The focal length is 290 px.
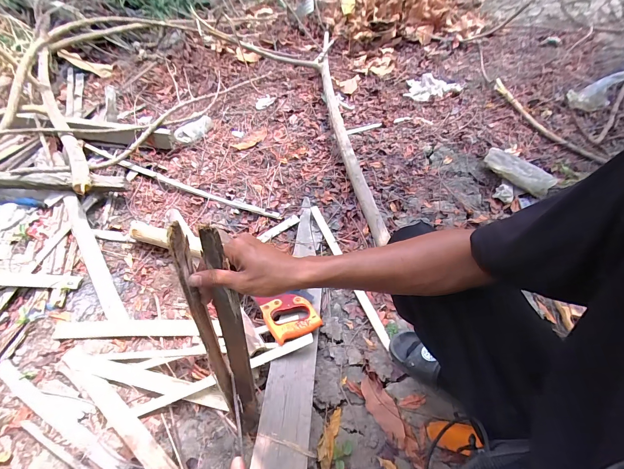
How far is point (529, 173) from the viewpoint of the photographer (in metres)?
1.051

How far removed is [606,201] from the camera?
219mm

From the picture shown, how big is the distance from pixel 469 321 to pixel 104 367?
2.641 feet

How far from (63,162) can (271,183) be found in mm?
918

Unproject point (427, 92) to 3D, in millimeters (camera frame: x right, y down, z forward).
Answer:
(585, -718, 1478)

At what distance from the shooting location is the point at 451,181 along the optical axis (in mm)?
1104

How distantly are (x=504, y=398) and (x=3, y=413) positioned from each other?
1023mm

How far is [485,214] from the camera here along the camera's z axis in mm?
1011

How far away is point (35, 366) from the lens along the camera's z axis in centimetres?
72.2

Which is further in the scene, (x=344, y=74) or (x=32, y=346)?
(x=344, y=74)

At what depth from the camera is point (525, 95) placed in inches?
55.64

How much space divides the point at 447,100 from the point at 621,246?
59.57 inches

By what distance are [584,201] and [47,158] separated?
166.7 cm

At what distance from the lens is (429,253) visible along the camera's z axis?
0.349 meters

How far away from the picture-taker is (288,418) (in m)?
0.567

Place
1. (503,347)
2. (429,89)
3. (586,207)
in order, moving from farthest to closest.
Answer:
1. (429,89)
2. (503,347)
3. (586,207)

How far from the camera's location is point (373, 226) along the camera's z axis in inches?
36.05

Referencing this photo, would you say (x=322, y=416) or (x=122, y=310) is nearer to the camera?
(x=322, y=416)

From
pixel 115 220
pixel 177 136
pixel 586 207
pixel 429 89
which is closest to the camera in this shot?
pixel 586 207

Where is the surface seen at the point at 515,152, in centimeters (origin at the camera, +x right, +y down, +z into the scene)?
(84.3, -33.9, 120.6)

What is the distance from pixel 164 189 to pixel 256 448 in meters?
0.987

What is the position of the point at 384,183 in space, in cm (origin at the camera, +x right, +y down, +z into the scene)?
(26.7, -18.8, 107.4)

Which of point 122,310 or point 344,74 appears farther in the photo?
point 344,74
